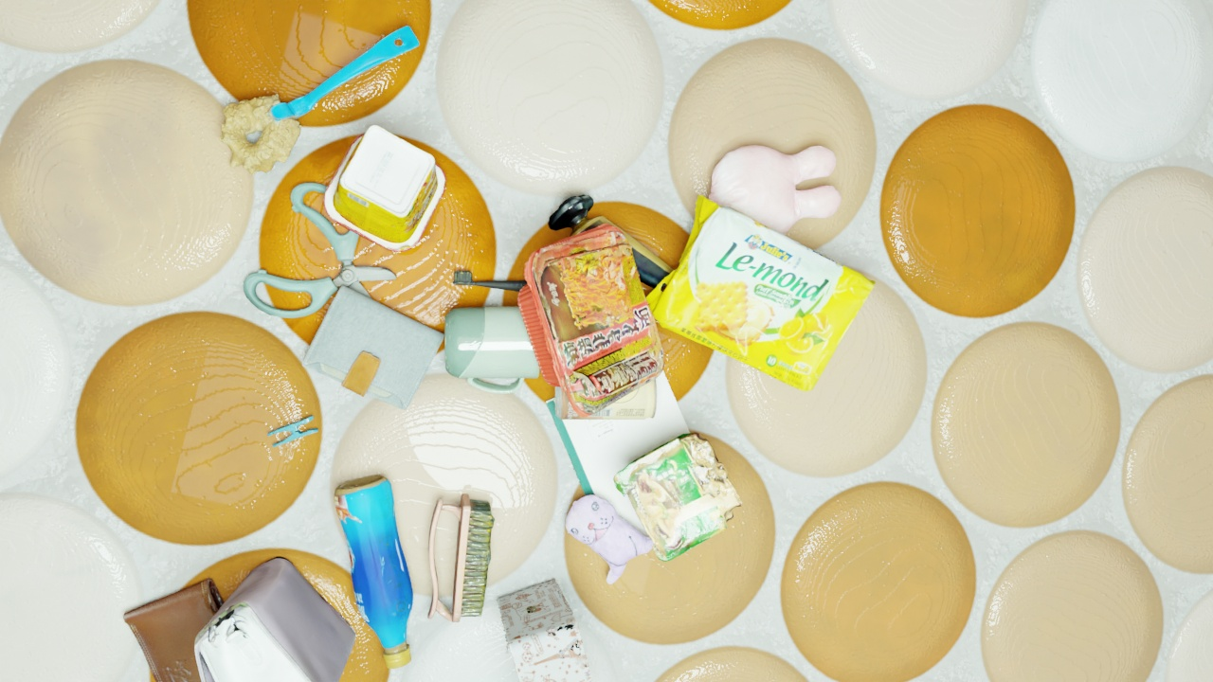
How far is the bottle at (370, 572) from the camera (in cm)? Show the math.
Edge pixels: (359, 480), (400, 667)
Physical size ~ 22.1 cm
Size in the image = sqrt((400 - 359)**2 + (667 - 480)**2) = 191 px
Focal length ~ 870 px
Distance from the camera = focal length * physical size / size in the image = 870 * 22.1 / 191 = 100.7 cm
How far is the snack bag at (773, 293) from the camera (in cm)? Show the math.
Edge pixels: (679, 260), (840, 340)
Physical size ~ 21.4 cm
Size in the image = sqrt((840 - 679)**2 + (340 - 260)**2) = 180 px
Distance from the camera = focal length * physical size / size in the image = 870 * 21.4 / 180 = 103.4 cm
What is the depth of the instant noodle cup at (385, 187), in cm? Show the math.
Edge pixels: (339, 165), (432, 215)
Physical size ~ 11.5 cm
Size in the image = sqrt((432 - 339)**2 + (215 - 165)**2) = 106 px
Distance from the camera = focal length * physical size / size in the image = 870 * 11.5 / 106 = 94.4 cm
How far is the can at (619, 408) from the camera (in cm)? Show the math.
Edge pixels: (554, 408), (656, 397)
Physical size ~ 12.0 cm
Size in the image = sqrt((656 - 554)**2 + (408 - 397)**2) = 103 px
Distance from the camera = focal length * physical size / size in the image = 870 * 12.0 / 103 = 101.4 cm
